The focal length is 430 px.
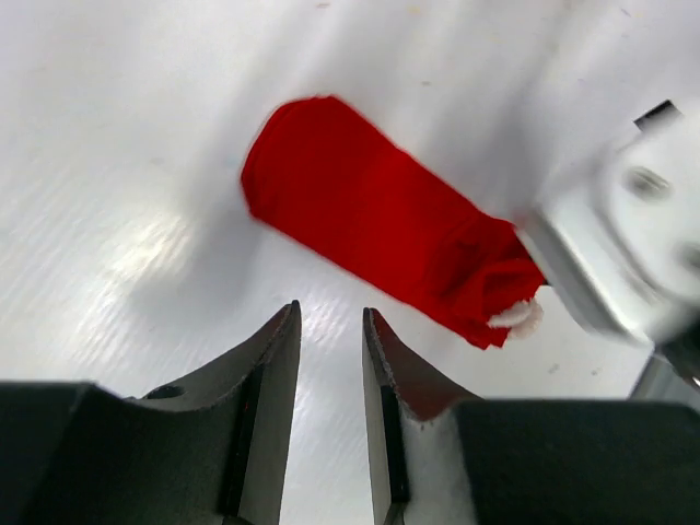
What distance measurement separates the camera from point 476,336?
10.13 inches

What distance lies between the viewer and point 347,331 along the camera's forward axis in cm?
26.6

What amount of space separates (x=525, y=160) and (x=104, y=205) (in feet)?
0.859

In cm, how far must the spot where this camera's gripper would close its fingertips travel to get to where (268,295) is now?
10.8

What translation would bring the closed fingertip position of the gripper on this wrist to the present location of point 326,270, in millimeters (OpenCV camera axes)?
(-7, -14, 109)

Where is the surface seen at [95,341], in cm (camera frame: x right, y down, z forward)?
(-13.4, 4.0, 22.4)

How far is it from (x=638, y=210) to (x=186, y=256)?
207 mm

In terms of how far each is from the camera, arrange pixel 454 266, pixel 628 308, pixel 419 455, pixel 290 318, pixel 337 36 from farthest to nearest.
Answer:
1. pixel 454 266
2. pixel 337 36
3. pixel 290 318
4. pixel 628 308
5. pixel 419 455

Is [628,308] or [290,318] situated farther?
[290,318]

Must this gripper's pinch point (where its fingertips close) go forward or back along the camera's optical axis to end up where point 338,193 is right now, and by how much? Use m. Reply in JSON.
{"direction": "forward", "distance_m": 0.104}

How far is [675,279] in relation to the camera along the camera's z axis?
0.091 m

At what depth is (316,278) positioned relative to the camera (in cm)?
25.7

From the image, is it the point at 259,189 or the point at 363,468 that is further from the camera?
the point at 363,468

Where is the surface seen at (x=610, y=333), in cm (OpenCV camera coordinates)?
(6.4, 1.7, 10.4)

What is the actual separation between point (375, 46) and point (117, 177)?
0.537 ft

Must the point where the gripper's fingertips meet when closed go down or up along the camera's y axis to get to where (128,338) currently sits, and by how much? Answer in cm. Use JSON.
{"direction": "down", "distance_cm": 2.2}

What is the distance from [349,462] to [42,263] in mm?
211

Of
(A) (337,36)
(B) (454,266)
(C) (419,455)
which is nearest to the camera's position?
(C) (419,455)

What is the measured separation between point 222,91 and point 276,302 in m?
0.121

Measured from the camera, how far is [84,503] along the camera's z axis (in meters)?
0.035

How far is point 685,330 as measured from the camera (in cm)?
9.3

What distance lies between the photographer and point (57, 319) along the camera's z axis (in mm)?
218

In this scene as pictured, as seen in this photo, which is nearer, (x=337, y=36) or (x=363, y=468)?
(x=337, y=36)

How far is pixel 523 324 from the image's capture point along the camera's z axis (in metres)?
0.246

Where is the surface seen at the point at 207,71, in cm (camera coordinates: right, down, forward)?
(-7.5, -10.4, 22.7)

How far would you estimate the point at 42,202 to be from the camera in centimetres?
21.1
